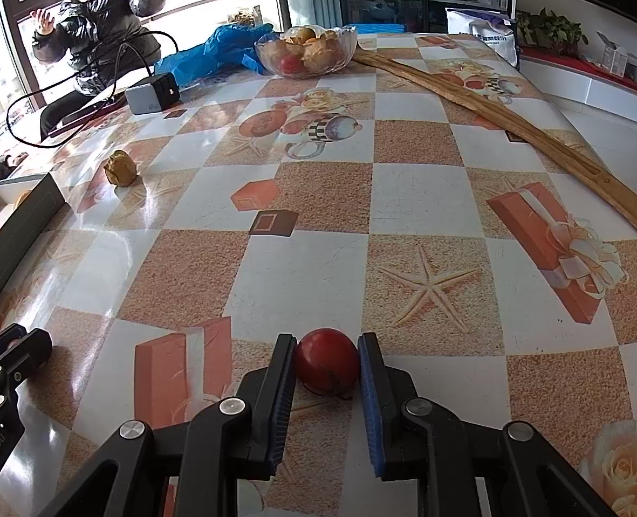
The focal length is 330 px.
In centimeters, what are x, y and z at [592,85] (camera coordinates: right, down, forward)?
(163.4, -104.4, 128.3)

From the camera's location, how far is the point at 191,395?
12.0 cm

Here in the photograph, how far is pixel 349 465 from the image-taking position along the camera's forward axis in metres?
0.097

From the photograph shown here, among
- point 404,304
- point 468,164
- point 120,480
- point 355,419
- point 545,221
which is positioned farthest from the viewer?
point 468,164

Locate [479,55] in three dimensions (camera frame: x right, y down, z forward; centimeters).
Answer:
(23.7, -30.4, 38.7)

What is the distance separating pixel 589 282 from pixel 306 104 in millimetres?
276

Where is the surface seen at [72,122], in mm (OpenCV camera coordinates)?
(-422, -231, 418)

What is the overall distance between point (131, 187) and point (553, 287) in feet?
0.966

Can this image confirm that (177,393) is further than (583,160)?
No

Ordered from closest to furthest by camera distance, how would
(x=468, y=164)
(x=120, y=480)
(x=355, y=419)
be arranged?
1. (x=120, y=480)
2. (x=355, y=419)
3. (x=468, y=164)

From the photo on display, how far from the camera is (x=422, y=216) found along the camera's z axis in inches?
6.76

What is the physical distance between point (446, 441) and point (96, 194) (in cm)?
30.2

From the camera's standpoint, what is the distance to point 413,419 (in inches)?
2.81

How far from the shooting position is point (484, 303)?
0.433 ft

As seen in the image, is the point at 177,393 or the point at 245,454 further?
the point at 177,393

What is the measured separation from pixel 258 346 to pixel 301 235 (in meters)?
0.065

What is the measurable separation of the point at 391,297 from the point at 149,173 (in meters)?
0.221

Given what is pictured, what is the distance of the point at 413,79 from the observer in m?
0.316

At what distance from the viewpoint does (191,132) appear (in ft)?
0.942

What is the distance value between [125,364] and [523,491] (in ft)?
0.514

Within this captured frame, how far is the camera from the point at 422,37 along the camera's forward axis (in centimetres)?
46.2

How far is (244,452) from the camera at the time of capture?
0.216ft

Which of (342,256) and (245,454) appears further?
(342,256)
